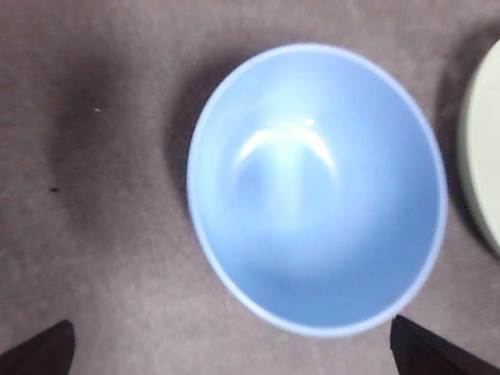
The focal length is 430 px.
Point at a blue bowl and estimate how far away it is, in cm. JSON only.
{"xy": [316, 178], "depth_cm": 25.7}
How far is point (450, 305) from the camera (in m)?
0.286
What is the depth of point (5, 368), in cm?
9.3
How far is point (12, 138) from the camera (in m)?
0.212
